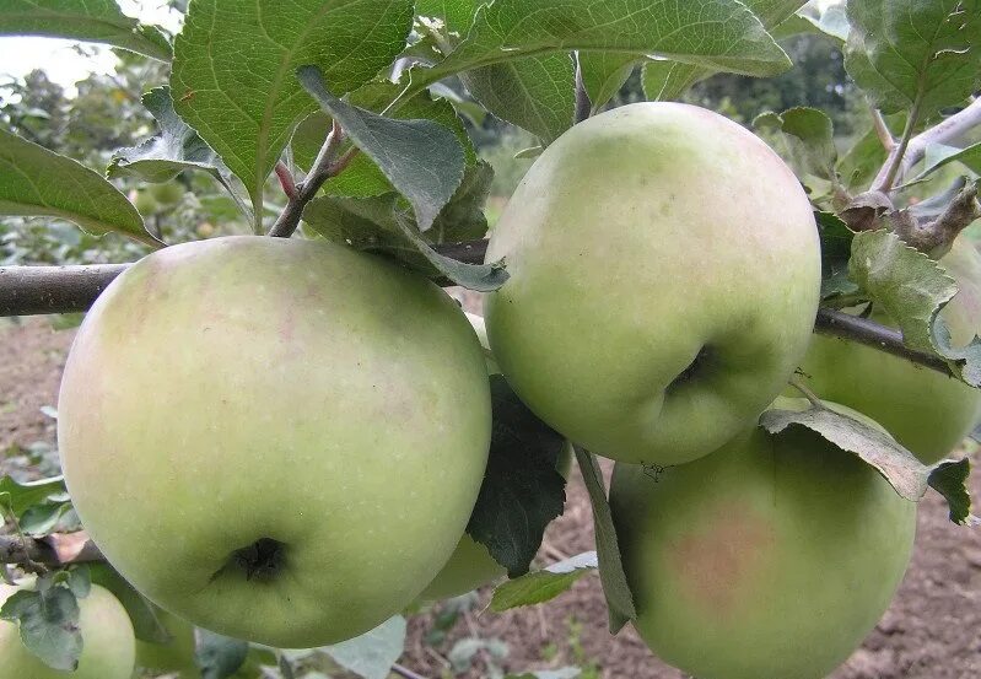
The width of the apple @ (275, 435) is 8 cm.
A string stretched from the apple @ (275, 435) to the green leaf @ (516, 483) would measure 8 cm.
The range from the camera to the thin twig @ (874, 338) is 30 cm.
